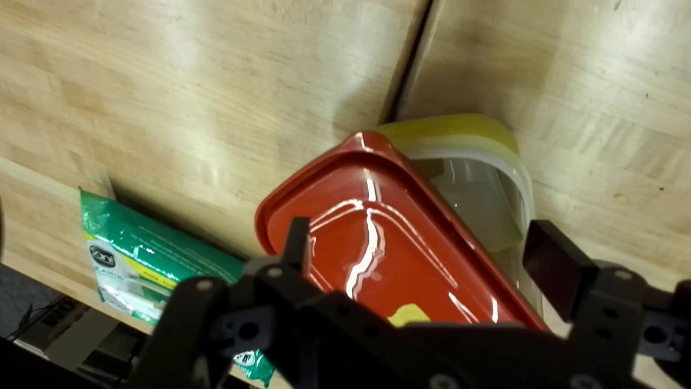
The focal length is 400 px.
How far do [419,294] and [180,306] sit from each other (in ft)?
0.46

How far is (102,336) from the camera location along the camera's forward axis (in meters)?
1.65

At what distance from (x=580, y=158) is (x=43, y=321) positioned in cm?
176.9

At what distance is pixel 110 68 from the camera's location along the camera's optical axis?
1.027ft

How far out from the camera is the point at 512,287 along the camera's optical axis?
0.20 m

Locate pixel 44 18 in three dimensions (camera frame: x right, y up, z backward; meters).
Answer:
(-0.233, 0.137, -0.306)

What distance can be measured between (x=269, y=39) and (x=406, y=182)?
143mm

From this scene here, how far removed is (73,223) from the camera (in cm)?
45.9

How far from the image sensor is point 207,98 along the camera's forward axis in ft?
0.98

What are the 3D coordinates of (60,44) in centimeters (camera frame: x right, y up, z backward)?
(-22.7, 12.0, -31.6)

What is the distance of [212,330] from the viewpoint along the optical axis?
99 millimetres

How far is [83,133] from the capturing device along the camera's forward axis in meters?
0.37

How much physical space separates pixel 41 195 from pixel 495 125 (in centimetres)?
48.6

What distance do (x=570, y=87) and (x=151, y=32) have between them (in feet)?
0.90

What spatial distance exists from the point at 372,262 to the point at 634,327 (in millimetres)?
132

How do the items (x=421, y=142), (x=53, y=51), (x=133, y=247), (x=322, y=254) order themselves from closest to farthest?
(x=421, y=142)
(x=322, y=254)
(x=53, y=51)
(x=133, y=247)

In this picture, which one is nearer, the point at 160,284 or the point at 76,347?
the point at 160,284

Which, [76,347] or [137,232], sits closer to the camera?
[137,232]

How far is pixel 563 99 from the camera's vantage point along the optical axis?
0.720ft

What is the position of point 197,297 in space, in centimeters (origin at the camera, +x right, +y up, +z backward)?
(-3.8, -2.6, -10.2)

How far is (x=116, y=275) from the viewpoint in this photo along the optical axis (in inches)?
16.03

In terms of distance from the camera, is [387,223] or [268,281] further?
[387,223]

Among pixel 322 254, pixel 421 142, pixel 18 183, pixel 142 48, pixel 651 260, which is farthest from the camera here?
pixel 18 183
